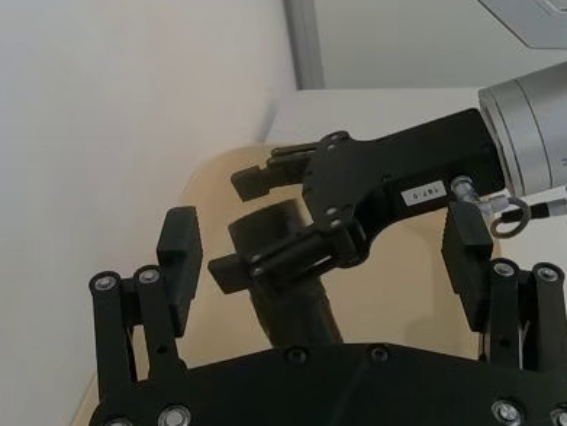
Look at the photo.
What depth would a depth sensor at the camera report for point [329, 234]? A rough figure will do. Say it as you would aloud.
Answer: two hundred thirty-nine millimetres
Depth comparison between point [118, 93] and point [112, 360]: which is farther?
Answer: point [118, 93]
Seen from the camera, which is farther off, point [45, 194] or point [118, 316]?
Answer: point [45, 194]
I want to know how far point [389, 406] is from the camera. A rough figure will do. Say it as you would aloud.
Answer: one hundred eleven millimetres
